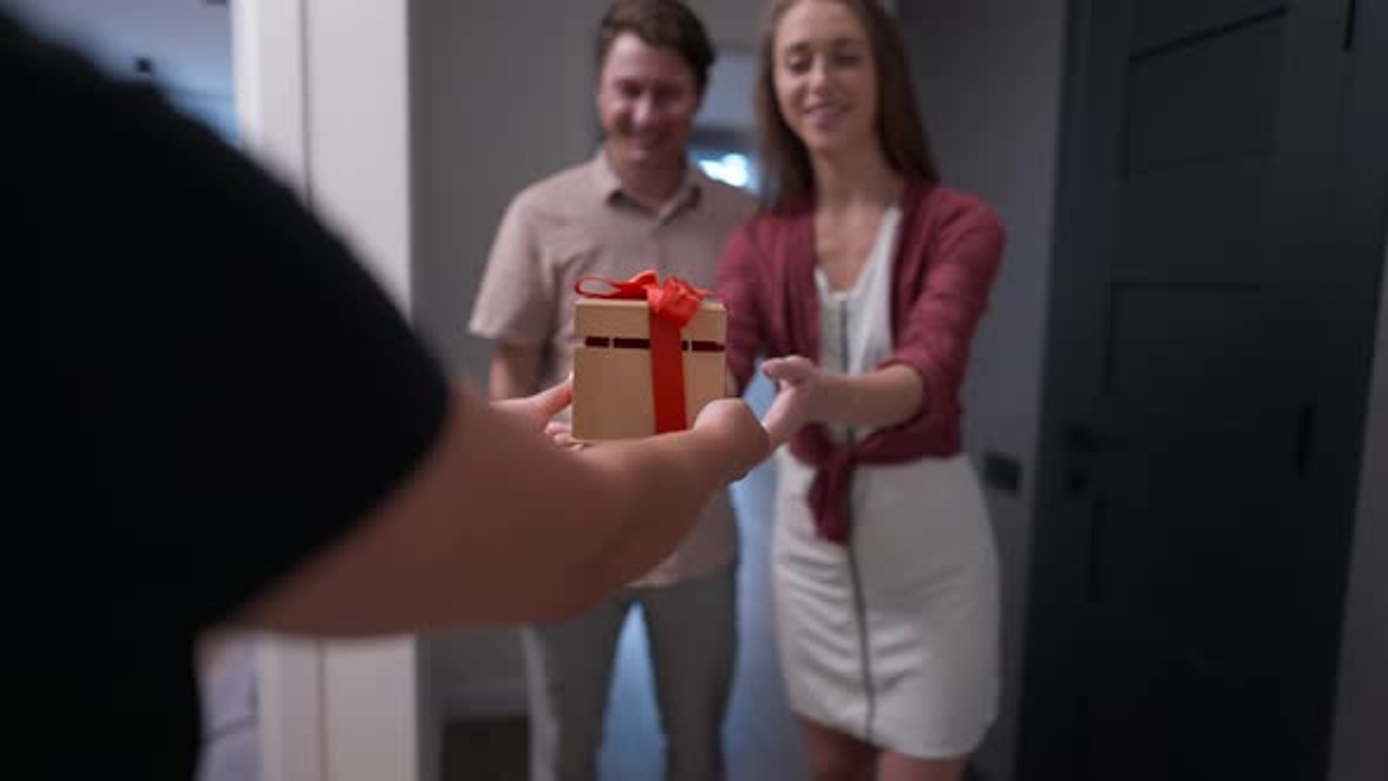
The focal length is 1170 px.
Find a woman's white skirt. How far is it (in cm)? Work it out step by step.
Position in the image: (892, 608)
Opposite edges: (873, 466), (913, 756)
Apparent size = √((913 - 873)² + (756 - 466)²) = 293 px
Real size ≈ 40.0 cm
Depth = focal length × real size / apparent size = 1170 × 40.0 / 293 = 159.7 cm
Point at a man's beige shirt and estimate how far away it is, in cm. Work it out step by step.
Position in the image: (610, 250)
Opposite edges: (568, 170), (695, 575)
Apparent size = √((695 - 568)² + (575 - 170)²) = 424 px
Real size ≈ 62.6 cm
Depth = focal length × real size / apparent size = 1170 × 62.6 / 424 = 172.7 cm
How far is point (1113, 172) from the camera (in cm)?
204.1
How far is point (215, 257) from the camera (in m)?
0.620
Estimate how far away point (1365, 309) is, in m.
1.533
